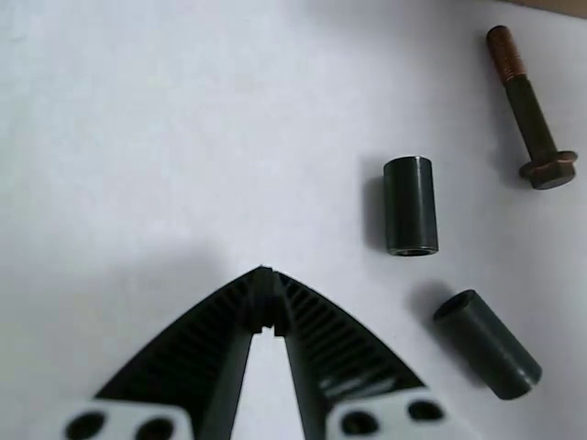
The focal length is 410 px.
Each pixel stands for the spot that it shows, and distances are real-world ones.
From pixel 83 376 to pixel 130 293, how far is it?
2.9 centimetres

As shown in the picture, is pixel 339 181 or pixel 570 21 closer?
pixel 339 181

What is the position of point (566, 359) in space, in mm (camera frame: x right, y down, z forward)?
(101, 52, 154)

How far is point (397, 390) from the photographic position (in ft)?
0.27

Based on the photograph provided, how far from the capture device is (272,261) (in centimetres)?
15.2

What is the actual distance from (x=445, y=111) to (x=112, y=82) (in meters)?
0.14

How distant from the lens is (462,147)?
174 mm

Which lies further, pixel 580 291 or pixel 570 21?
pixel 570 21

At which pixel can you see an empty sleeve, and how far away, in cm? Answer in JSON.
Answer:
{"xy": [410, 205], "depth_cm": 14.8}

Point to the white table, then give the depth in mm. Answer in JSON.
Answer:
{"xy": [138, 110], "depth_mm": 163}

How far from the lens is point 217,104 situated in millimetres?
167

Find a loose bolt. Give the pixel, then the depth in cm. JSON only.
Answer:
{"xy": [527, 110], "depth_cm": 17.1}

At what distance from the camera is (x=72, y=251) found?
145 millimetres

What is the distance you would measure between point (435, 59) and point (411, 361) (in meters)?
0.13

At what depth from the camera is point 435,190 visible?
0.549 ft

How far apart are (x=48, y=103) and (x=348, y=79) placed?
0.12 m

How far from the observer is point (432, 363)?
0.15 meters

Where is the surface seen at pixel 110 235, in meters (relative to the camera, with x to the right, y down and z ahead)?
(-0.065, 0.006, 0.148)

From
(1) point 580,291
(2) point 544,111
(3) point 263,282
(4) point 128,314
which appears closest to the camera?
(3) point 263,282

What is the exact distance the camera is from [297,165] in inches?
6.44
